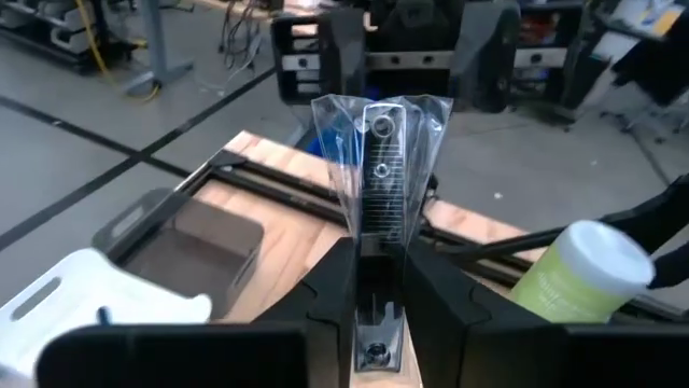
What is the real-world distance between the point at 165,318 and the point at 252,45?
3004 millimetres

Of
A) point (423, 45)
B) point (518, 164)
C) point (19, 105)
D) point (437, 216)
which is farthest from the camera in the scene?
point (518, 164)

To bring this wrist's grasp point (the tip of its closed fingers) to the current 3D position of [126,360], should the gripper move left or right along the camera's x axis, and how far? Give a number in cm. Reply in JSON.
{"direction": "left", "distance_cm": 3.3}

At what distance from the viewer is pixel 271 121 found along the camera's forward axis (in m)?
2.486

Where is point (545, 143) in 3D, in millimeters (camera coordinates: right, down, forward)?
(1816, -488, 3177)

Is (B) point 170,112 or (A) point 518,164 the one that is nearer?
(B) point 170,112

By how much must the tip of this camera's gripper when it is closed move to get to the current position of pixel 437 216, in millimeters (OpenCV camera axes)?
(184, 22, 642)

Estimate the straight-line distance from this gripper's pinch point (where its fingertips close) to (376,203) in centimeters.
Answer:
2.3

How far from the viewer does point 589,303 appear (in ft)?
1.424

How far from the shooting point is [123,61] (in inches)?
102.92

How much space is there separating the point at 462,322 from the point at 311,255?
55.9 centimetres

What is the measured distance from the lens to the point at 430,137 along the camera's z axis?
95 millimetres

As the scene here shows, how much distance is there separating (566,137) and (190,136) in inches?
133.08

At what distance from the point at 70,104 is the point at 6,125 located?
1.144 feet

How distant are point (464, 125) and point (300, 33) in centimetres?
313.1

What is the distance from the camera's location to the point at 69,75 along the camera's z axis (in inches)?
92.62

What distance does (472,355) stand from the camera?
5.7 centimetres

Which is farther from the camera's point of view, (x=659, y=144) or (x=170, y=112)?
(x=659, y=144)

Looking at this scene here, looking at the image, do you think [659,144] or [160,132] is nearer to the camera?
[160,132]

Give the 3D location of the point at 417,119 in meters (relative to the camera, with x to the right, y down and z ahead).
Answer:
(0.019, -0.021, 0.095)

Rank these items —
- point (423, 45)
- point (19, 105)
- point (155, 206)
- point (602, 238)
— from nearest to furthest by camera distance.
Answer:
point (423, 45) → point (602, 238) → point (155, 206) → point (19, 105)

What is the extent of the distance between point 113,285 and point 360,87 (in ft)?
1.530

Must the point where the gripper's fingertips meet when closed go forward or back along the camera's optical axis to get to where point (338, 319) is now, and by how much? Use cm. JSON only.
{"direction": "back", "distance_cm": 4.8}

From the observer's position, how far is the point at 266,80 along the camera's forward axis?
293.9 centimetres

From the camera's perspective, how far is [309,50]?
232mm

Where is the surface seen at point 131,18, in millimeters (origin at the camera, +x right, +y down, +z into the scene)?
(-1830, -1512, 2927)

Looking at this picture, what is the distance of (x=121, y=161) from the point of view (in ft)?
6.122
